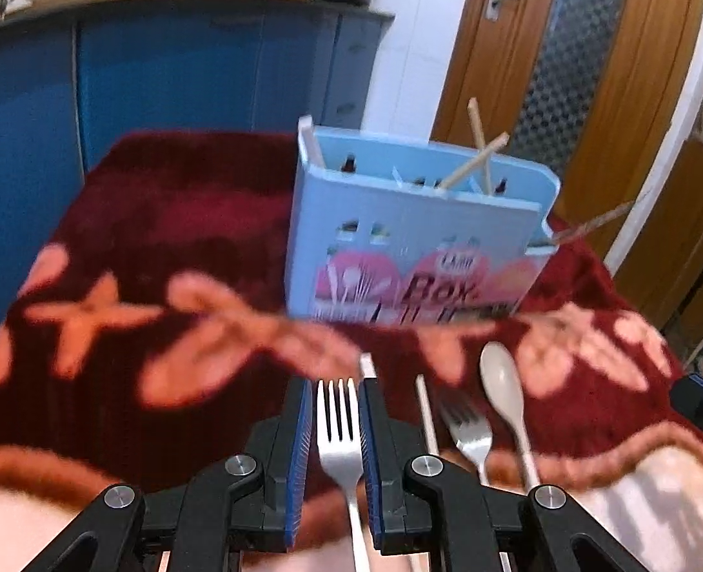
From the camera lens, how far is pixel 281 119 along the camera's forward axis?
101.4 centimetres

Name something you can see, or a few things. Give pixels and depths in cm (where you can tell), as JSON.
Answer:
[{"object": "cream spoon", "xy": [502, 379], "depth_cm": 23.6}, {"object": "steel fork", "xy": [338, 425], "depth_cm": 19.9}, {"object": "pale chopstick", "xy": [426, 418]}, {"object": "light blue utensil box", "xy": [412, 244], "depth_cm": 22.7}, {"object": "dark red blanket", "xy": [141, 244], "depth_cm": 28.5}]

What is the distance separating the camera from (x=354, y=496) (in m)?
0.174

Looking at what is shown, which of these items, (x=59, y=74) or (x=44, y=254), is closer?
(x=44, y=254)

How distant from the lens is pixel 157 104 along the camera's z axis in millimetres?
598

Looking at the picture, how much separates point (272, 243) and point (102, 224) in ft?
0.501

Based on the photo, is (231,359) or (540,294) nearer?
(231,359)

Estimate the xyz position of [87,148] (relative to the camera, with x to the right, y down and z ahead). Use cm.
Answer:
(-41.4, -21.7, 50.0)

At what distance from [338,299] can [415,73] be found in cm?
142.7

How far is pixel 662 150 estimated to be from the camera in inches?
42.95

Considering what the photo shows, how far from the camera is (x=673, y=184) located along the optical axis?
1.000m

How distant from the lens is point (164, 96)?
0.601 meters

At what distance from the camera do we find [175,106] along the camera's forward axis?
63.9 cm

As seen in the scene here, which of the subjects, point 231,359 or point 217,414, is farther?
point 231,359

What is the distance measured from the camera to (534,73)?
1194 millimetres

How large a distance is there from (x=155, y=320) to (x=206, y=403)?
6.9 centimetres

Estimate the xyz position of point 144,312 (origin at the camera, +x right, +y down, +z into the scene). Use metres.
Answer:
(-0.132, 0.017, 0.230)

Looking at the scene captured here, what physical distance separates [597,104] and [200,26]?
1.316 metres
